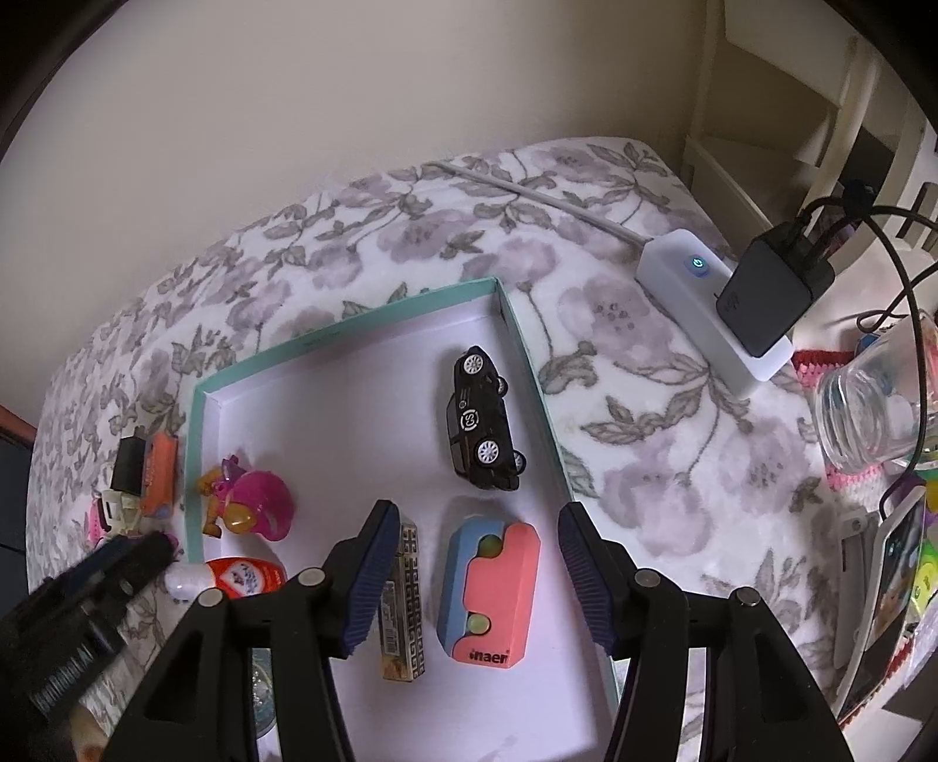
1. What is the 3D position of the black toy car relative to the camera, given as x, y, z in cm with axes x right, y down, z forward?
(0.3, 0.3, 16.5)
